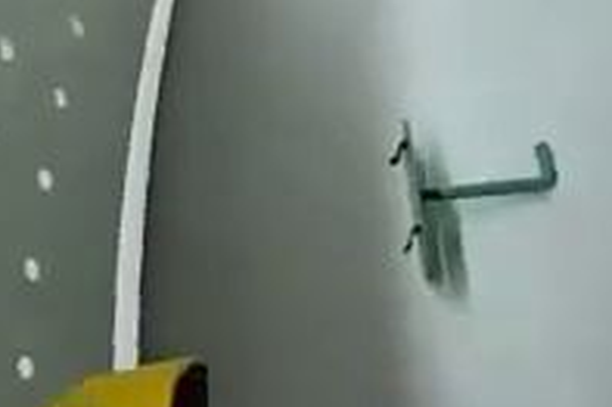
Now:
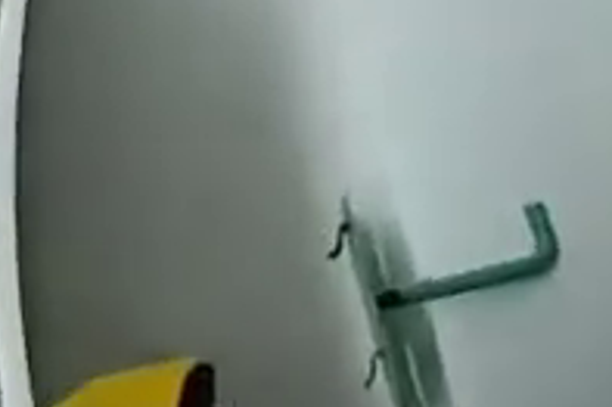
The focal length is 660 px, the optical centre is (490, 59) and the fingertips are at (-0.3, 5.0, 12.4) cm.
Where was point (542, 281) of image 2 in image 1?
[545, 197]
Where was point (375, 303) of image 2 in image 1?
[418, 195]
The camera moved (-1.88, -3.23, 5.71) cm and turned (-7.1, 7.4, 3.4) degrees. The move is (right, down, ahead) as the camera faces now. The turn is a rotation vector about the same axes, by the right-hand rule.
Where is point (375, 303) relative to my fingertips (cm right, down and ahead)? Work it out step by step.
Same point in image 1: (418, 195)
Lens distortion: large, but it mostly cancels out here
Corrected for the turn = (418, 195) rotated by (7.1, -7.4, -3.4) degrees = (338, 120)
Parallax in y = 120 - 303 = -183 px
Pixels from centre = 120 - 59 = 61 px
Depth = (focal length × move down - pixels from centre × move ahead) / parallax = (660 × (-3.23) - 61 × 5.71) / (-183) = (-2131.8 - 348.31) / (-183) = -2480.11 / (-183) = 13.6 cm
Right of the camera ≈ -2.5 cm
Down from the camera ≈ 5.4 cm
From the fingertips = (right, down, depth) - fingertips = (-2.5, 5.4, 13.6) - (-0.3, 5.0, 12.4) = (-2.2, 0.4, 1.2) cm
Would closing now pinch that exact spot? maybe
